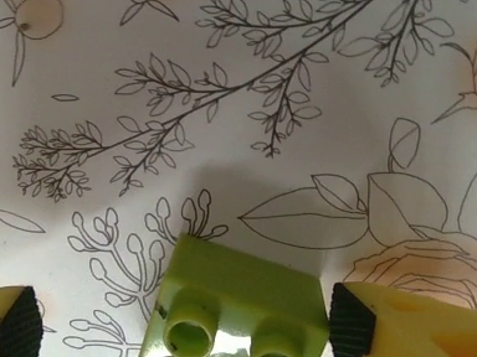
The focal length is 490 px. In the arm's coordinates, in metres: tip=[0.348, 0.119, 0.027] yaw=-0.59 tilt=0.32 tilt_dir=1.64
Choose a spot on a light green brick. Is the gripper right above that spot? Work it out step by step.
Light green brick: at (232, 340)
Where the gripper would land: (186, 306)
Error right in the picture ≈ 0.010 m
Error up in the picture ≈ -0.004 m
Picture right, in the arm's axes = (cos(yaw), sin(yaw)) = (cos(-0.59), sin(-0.59)) = (0.831, -0.556)
Picture up, in the arm's axes = (-sin(yaw), cos(yaw)) = (0.556, 0.831)
Move = error right · picture right + error up · picture up = 0.010 · (0.831, -0.556) + (-0.004) · (0.556, 0.831) = (0.006, -0.009) m
New position = tip + move = (0.348, 0.119) + (0.006, -0.009) = (0.354, 0.110) m
Distance to move = √(0.006² + (-0.009)²) = 0.011 m
Lined up (within 0.02 m)? 0.011 < 0.02, so yes
